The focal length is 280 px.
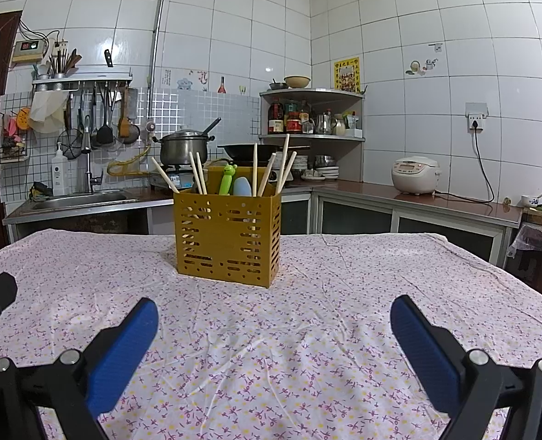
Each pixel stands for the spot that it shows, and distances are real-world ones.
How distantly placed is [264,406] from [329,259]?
338 millimetres

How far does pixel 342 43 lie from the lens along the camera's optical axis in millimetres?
1850

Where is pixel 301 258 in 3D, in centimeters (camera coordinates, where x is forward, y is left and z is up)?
(50.2, -5.4, -6.9)

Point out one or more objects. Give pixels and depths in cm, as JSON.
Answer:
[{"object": "wok", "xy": [238, 152], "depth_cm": 150.9}, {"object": "yellow slotted utensil holder", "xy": [228, 235], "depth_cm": 39.8}, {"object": "floral tablecloth", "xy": [272, 350], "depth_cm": 26.0}, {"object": "rice cooker", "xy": [415, 175], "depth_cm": 127.6}, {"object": "green frog-topped utensil", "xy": [227, 180], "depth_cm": 44.2}]

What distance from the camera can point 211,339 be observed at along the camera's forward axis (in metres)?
0.271

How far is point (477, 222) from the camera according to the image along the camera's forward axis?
0.871 metres

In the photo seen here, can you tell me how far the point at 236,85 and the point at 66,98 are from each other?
1.121 metres

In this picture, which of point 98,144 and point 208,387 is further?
point 98,144

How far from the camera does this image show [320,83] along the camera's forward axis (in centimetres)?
209.8

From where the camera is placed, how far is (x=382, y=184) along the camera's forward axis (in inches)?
70.78

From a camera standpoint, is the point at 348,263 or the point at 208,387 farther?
the point at 348,263

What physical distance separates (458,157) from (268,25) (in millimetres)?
1662

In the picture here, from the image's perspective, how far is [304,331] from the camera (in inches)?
11.35

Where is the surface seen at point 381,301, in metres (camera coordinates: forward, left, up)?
(0.347, -0.147, -0.110)

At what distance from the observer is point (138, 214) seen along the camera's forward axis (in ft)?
3.542

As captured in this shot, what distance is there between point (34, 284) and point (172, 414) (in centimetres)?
32.6

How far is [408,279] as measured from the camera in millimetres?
409

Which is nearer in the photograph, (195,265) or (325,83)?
(195,265)
